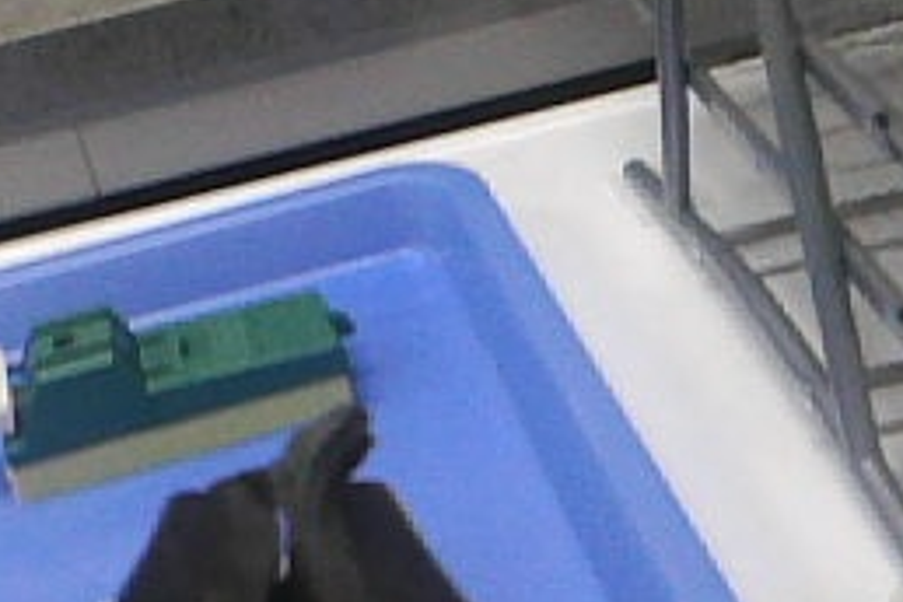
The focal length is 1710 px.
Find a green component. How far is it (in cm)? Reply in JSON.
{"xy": [113, 400], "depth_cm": 56.2}
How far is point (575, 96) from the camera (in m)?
0.759
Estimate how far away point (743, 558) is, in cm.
48.4
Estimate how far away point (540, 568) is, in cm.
48.7
